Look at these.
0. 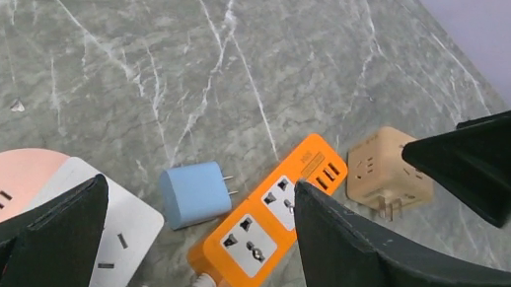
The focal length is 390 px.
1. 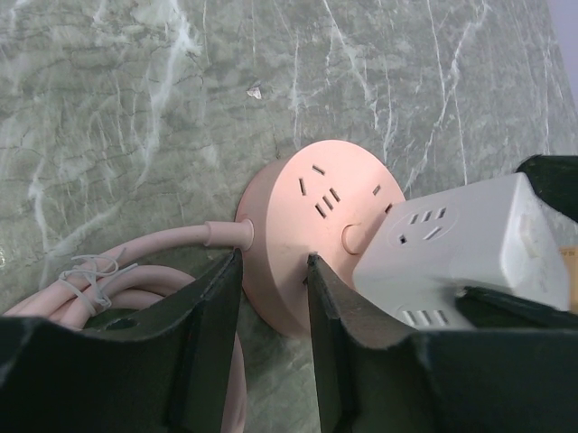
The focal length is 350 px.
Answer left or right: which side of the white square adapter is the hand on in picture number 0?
right
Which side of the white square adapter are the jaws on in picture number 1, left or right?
left
